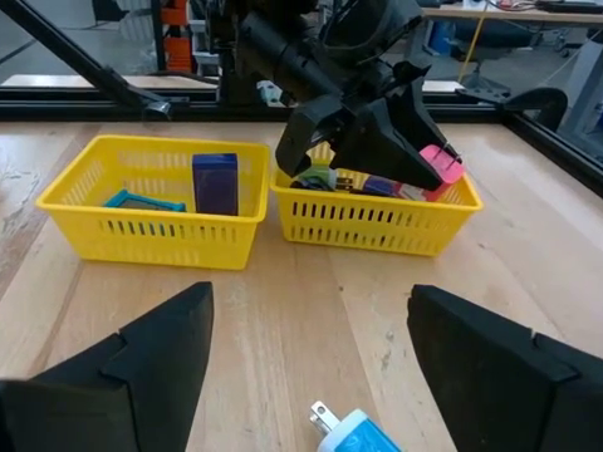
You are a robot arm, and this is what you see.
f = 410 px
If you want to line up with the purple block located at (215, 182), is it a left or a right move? Left.
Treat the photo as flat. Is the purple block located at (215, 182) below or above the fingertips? Above.
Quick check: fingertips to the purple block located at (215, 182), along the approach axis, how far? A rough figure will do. Roughly 0.21m.
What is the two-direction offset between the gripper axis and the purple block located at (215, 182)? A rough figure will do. Left by 0.05m; down by 0.02m.
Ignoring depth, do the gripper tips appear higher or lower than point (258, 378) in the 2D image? Higher.
